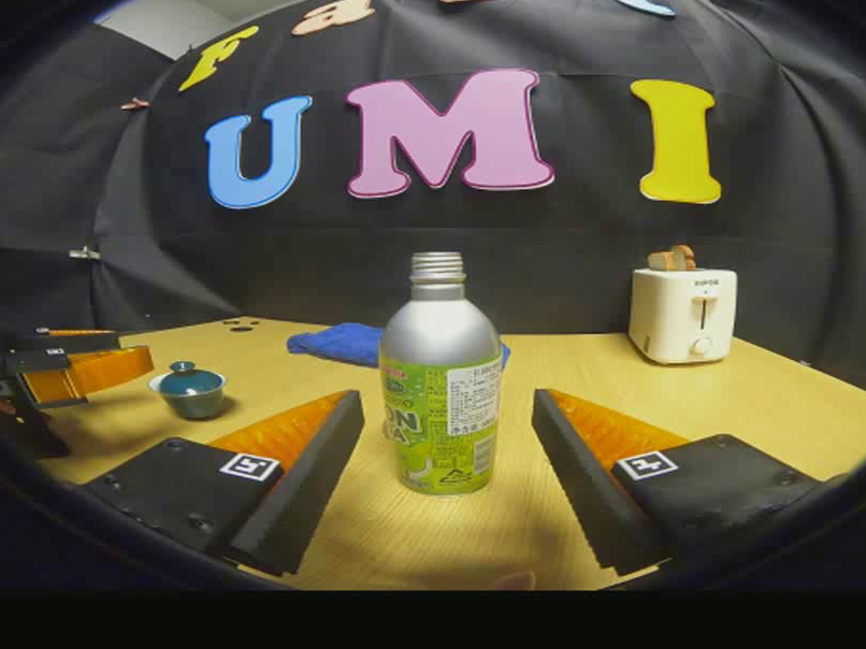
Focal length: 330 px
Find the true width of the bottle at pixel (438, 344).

6.1 cm

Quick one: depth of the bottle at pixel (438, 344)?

15.1 cm

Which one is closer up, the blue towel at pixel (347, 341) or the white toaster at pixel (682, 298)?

the white toaster

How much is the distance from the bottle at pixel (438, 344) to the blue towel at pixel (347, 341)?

37.0 cm

